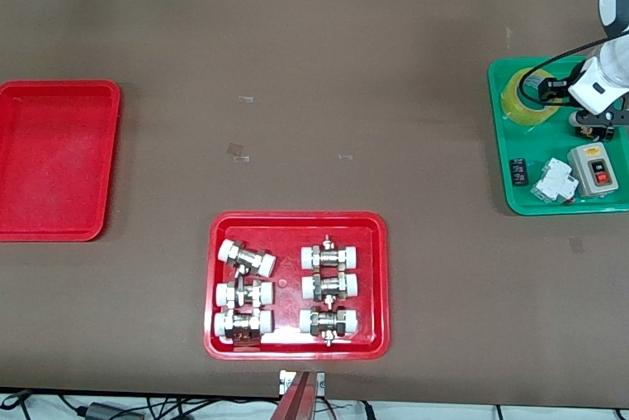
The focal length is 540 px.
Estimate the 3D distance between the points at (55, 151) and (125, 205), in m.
0.192
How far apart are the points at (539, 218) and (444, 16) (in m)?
0.482
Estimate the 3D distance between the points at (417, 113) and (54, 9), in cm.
84.7
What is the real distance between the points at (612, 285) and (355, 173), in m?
0.530
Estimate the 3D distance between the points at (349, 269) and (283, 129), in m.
0.317
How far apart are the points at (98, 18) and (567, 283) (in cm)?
112.5
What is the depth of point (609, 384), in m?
0.966
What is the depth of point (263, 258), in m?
1.003
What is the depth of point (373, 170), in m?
1.101
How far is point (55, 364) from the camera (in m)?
0.977
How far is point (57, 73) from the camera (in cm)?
117.0
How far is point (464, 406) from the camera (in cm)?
96.1
